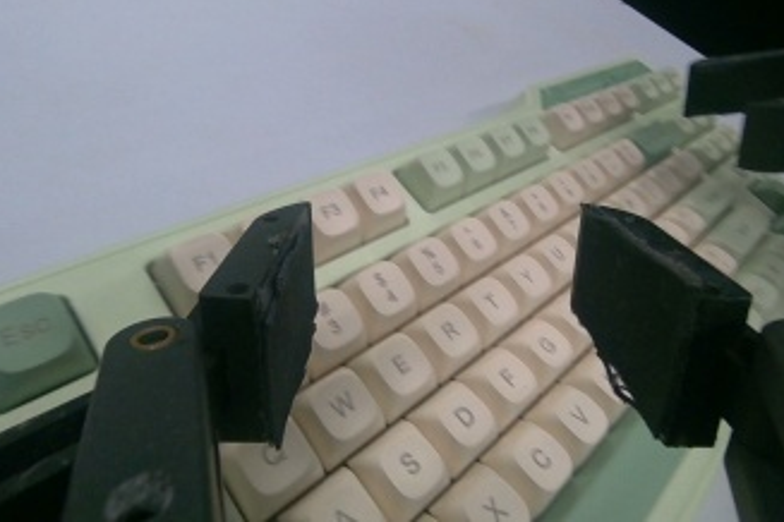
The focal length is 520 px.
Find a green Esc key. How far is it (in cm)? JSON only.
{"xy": [25, 338], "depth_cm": 9.9}
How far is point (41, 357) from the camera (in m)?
0.099
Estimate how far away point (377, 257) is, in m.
0.152
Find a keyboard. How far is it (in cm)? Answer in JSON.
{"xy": [461, 420], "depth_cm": 12.5}
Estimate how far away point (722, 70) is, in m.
0.214
